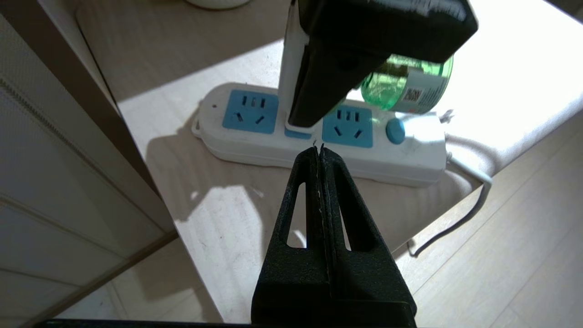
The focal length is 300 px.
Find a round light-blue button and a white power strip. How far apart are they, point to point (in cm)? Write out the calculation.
Round light-blue button: at (395, 128), depth ≈ 20.5 cm
White power strip: at (407, 163), depth ≈ 20.0 cm
Gap across the image ≈ 2.5 cm
Depth gap = 20.5 - 20.0 = 0.5 cm
Straight-line distance = √(gap across the image² + depth gap²) = √(2.5² + 0.5²) = 2.5 cm
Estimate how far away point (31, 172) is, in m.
0.467
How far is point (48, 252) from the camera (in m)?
0.619
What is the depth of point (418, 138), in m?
0.209
